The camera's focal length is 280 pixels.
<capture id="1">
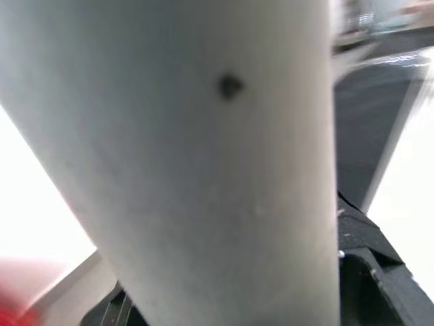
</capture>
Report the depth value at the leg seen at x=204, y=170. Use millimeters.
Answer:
The leg seen at x=204, y=170 is at a depth of 57 mm.
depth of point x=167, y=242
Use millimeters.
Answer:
The distance between the camera and point x=167, y=242 comes out to 66 mm.
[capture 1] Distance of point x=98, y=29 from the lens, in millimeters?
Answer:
From the lens, point x=98, y=29 is about 53 mm away.
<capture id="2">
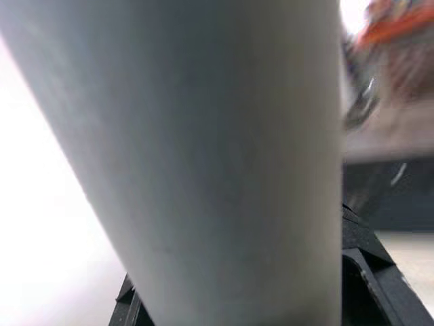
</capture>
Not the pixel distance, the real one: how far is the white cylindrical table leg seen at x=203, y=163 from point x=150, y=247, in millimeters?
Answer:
A straight line from the white cylindrical table leg seen at x=203, y=163 to point x=150, y=247 would be 25 mm long.
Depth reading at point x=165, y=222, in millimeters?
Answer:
Point x=165, y=222 lies at roughly 63 mm from the camera.
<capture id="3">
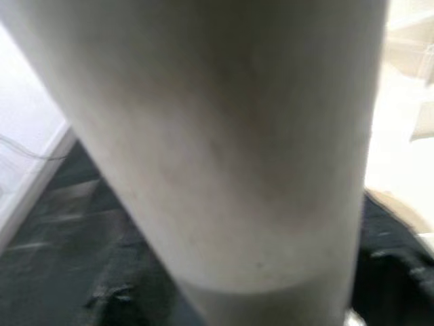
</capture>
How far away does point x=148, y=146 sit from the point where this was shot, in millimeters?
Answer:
The distance from the camera to point x=148, y=146 is 44 mm.
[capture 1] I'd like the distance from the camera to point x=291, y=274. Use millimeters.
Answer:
Relative to the camera, point x=291, y=274 sits at a depth of 69 mm.
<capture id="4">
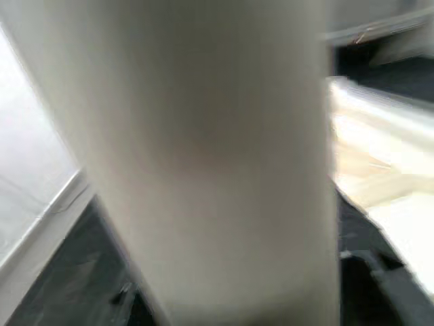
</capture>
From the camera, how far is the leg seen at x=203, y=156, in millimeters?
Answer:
In this image, the depth of the leg seen at x=203, y=156 is roughly 60 mm.
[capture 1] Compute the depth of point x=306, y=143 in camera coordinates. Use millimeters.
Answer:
Point x=306, y=143 has a depth from the camera of 63 mm.
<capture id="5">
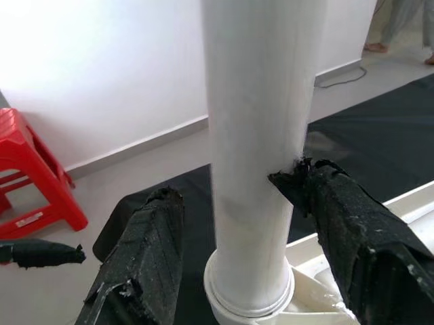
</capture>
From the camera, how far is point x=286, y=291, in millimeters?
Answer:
In camera coordinates, point x=286, y=291 has a depth of 174 mm.
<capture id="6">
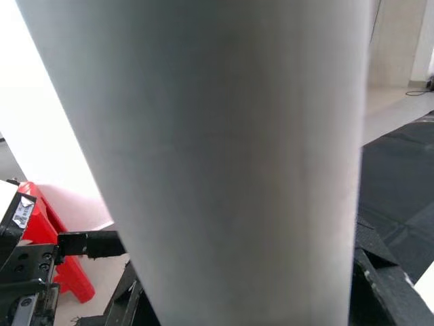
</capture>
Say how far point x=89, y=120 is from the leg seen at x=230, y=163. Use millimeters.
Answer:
Point x=89, y=120 and the leg seen at x=230, y=163 are 33 mm apart.
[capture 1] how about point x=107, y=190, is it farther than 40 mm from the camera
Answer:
Yes.
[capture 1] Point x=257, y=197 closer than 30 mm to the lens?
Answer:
No.
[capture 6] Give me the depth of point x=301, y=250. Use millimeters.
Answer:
The photo places point x=301, y=250 at a depth of 66 mm.
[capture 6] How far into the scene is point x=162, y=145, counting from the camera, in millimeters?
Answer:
The estimated depth of point x=162, y=145 from the camera is 57 mm.
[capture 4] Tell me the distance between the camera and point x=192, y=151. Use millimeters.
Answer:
Point x=192, y=151 sits 60 mm from the camera.
